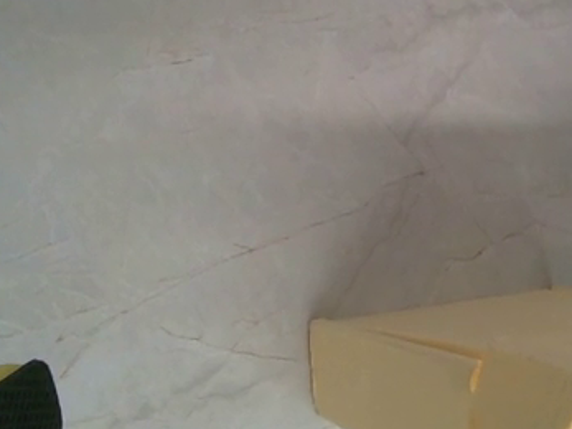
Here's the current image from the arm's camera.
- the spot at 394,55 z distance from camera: 0.306 m
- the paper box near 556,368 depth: 0.166 m
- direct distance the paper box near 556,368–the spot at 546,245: 0.199 m
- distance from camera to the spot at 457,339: 0.215 m
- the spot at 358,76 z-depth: 0.296 m
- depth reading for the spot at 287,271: 0.278 m
